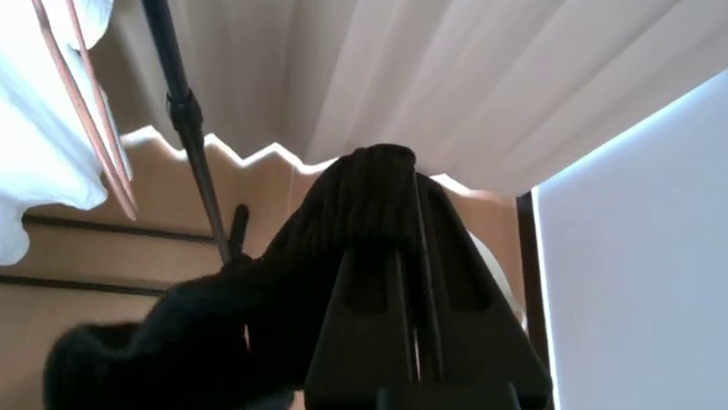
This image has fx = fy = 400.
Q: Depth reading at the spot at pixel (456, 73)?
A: about 91.0 centimeters
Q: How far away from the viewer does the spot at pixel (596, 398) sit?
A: about 105.0 centimeters
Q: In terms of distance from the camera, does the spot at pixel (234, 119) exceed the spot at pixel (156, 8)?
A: yes
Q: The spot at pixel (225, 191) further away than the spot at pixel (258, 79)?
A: yes
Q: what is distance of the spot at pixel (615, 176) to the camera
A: about 110.6 centimeters
